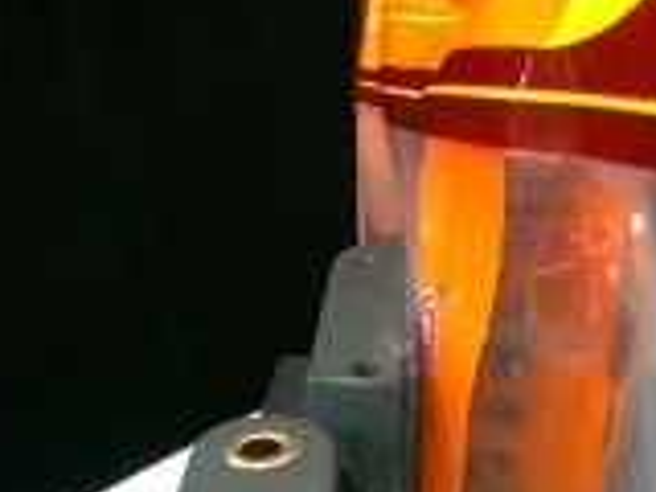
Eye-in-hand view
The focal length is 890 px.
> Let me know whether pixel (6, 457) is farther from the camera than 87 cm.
Yes
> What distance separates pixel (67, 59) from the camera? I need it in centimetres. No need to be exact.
Depth: 114 cm.
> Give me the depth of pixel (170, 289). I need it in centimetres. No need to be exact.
I'd estimate 127 cm.
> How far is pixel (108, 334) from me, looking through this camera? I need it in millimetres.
Depth: 1231 mm.
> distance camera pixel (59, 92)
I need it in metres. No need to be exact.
1.14 m or so.
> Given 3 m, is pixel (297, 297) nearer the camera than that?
Yes
